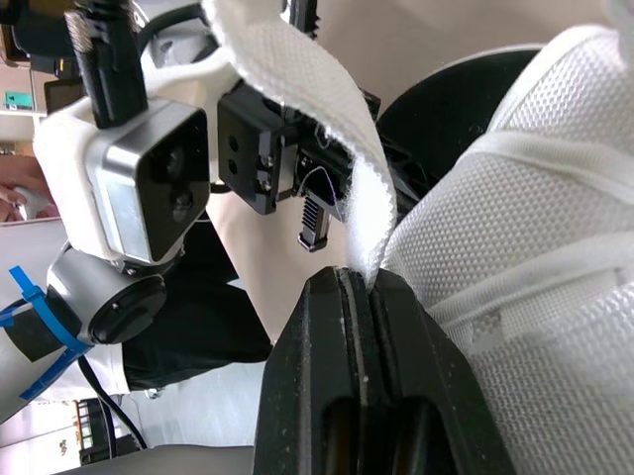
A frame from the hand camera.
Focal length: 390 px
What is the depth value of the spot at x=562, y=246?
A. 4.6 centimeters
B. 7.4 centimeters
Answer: B. 7.4 centimeters
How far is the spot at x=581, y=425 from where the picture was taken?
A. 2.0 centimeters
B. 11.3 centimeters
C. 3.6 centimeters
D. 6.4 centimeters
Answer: D. 6.4 centimeters
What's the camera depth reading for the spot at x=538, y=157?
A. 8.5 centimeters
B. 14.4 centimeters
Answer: A. 8.5 centimeters
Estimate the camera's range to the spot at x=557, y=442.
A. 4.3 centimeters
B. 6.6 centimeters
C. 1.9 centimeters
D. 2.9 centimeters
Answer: B. 6.6 centimeters
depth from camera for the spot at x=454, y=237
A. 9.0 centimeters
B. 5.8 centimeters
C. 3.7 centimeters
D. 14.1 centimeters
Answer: A. 9.0 centimeters
